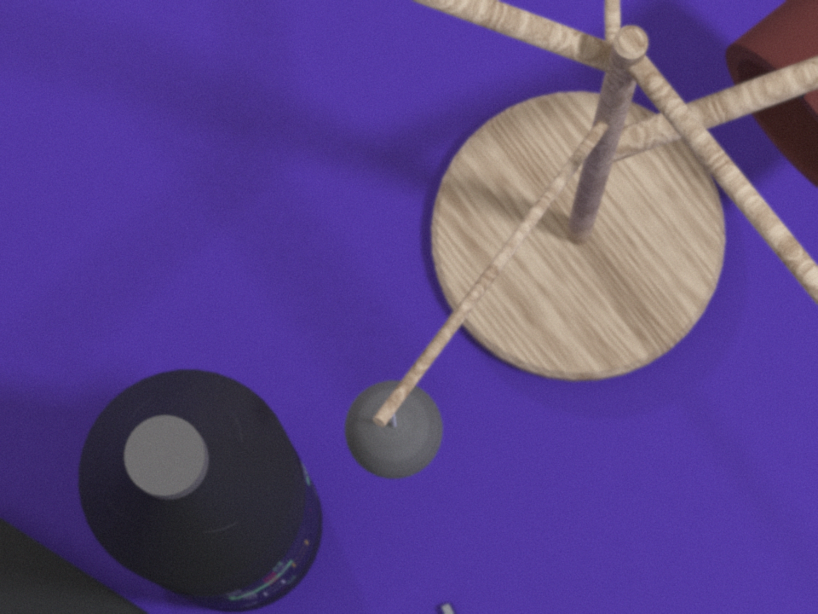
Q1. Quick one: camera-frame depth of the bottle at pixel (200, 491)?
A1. approximately 92.9 cm

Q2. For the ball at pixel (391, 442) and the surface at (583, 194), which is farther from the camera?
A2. the surface at (583, 194)

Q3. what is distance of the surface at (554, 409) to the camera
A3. approximately 122.1 cm

